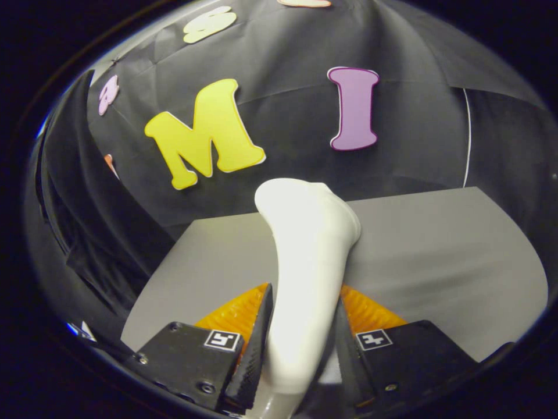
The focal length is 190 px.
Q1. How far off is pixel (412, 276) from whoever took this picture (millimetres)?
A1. 123mm

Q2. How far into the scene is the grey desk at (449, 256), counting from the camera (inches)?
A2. 4.7in

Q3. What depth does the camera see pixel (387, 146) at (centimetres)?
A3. 49.7cm

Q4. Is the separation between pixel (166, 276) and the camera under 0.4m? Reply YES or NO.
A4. YES

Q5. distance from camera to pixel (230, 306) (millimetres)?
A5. 104mm

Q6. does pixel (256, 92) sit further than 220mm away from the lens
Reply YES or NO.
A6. YES

